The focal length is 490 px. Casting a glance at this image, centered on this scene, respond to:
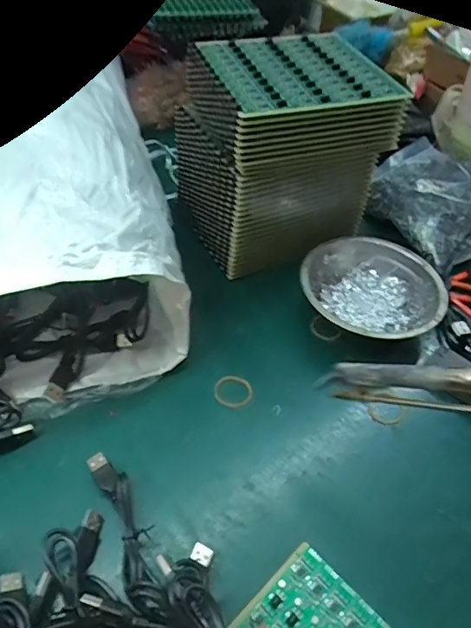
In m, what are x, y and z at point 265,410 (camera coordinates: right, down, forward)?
(0.024, 0.077, 0.389)

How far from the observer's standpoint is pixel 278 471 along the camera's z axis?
0.356 m

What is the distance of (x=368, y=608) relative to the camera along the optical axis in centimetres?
29.6

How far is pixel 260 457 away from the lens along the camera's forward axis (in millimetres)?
362

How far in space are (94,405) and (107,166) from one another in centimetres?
19.6

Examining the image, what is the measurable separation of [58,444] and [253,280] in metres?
0.246

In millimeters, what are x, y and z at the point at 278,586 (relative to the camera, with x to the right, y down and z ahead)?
(27, 170, 303)

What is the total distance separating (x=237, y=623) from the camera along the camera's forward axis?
0.289 m

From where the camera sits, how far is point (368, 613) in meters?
0.295

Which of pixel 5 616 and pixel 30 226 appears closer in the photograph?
pixel 5 616

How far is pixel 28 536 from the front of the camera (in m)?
0.328

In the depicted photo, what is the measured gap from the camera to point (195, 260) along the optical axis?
508 millimetres

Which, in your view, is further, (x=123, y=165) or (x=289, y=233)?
(x=289, y=233)

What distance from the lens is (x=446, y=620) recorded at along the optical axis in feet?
0.969

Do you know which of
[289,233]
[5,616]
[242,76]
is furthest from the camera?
[289,233]

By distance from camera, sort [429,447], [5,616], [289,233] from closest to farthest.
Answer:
[5,616] → [429,447] → [289,233]

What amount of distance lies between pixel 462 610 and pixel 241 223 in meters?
0.338

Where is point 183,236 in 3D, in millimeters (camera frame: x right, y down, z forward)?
(-56, -83, 518)

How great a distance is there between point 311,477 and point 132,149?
1.091 feet

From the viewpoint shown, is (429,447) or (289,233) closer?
(429,447)

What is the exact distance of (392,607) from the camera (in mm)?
297

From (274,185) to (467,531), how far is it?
0.320 m

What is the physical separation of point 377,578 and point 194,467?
5.51 inches
